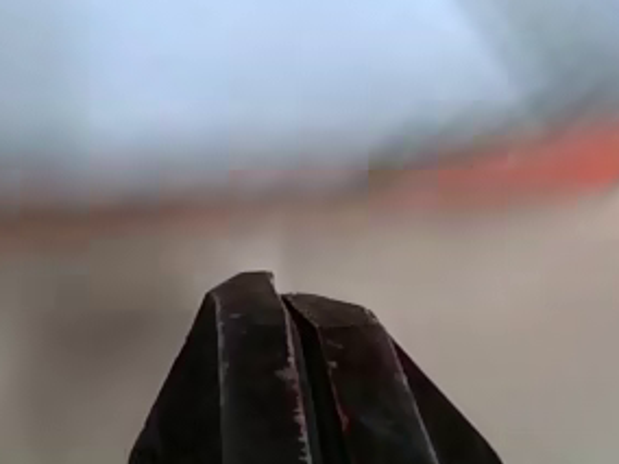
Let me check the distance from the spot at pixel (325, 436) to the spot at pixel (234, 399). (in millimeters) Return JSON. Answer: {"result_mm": 8}
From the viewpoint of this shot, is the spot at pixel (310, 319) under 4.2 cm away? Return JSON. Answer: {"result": false}
